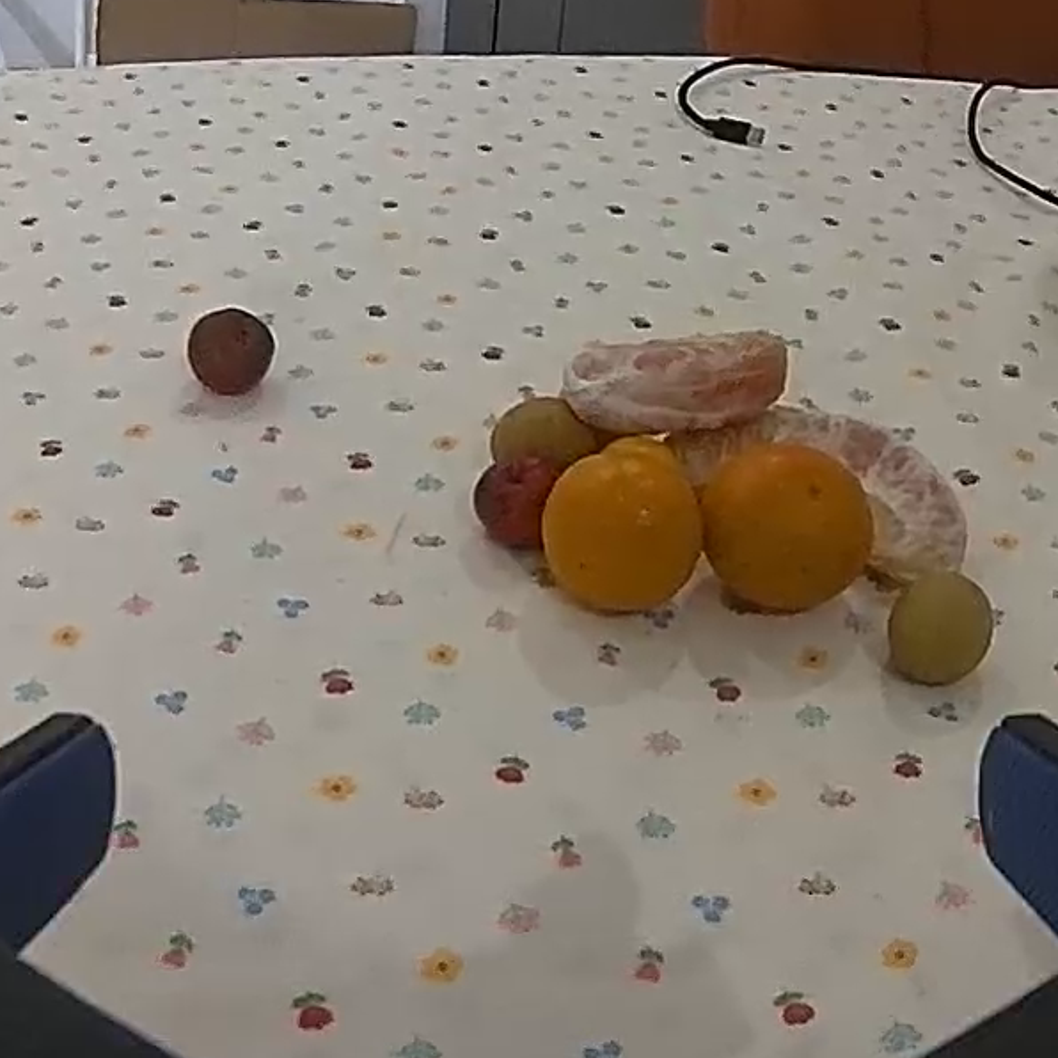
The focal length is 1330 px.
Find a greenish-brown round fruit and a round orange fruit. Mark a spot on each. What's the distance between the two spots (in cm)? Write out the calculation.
Greenish-brown round fruit: at (938, 634), depth ≈ 30.3 cm
Round orange fruit: at (790, 521), depth ≈ 31.2 cm
Offset across the image ≈ 4.4 cm
Depth offset = 31.2 - 30.3 = 0.9 cm
Total distance = √(offset across the image² + depth offset²) = √(4.4² + 0.9²) = 4.5 cm
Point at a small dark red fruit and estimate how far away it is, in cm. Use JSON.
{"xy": [228, 345], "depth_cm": 38.3}
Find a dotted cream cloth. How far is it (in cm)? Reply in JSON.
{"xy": [435, 819], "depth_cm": 26.4}
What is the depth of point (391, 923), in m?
0.240
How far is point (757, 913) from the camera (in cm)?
24.9
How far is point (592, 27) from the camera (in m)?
1.883
